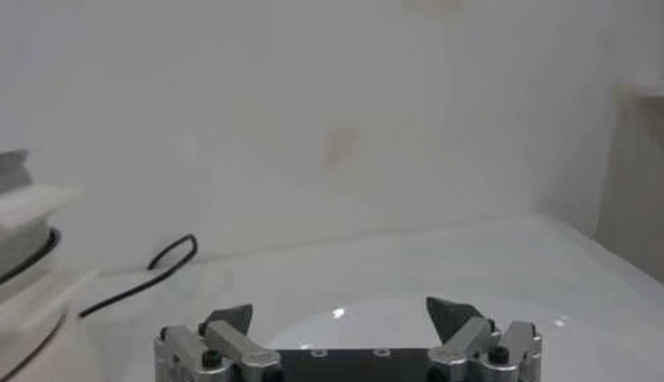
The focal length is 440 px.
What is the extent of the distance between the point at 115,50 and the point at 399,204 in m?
0.430

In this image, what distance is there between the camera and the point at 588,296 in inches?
15.92

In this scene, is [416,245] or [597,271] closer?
[597,271]

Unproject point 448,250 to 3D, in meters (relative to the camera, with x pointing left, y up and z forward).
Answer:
(-0.144, -0.074, 0.542)

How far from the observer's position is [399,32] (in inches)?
21.92

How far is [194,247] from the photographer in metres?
0.542

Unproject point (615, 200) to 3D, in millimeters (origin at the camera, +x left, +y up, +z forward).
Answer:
(-402, -13, 622)

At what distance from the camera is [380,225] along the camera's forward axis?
628mm

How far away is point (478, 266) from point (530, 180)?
0.625 ft

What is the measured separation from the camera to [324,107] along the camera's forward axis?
581 millimetres

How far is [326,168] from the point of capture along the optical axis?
604 millimetres

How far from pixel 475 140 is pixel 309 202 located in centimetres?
24.3

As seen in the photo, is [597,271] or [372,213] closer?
[597,271]

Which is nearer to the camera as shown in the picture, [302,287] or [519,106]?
[302,287]

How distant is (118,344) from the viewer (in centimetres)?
46.0

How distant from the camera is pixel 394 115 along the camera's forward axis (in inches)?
23.04

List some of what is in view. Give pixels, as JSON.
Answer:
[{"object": "black cable", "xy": [166, 275]}]

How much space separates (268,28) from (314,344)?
0.389 m
